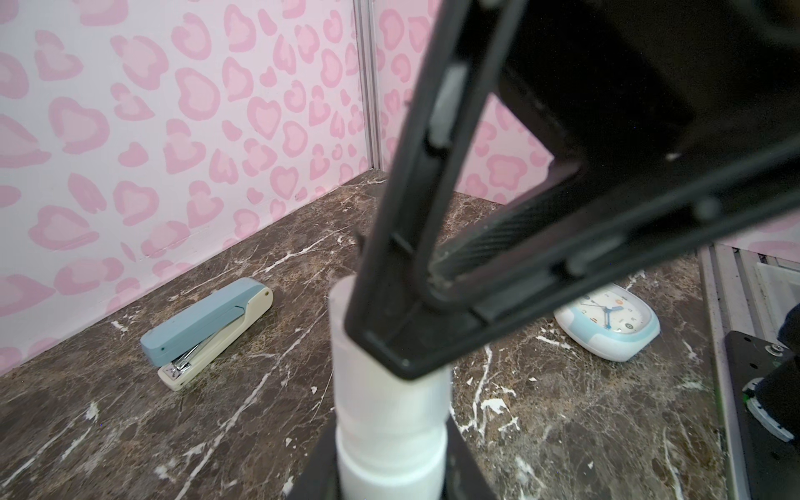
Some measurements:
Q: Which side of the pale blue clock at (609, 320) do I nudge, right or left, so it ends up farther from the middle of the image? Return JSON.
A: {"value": "left"}
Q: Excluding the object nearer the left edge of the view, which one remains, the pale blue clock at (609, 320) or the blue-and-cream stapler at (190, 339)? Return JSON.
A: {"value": "the pale blue clock"}
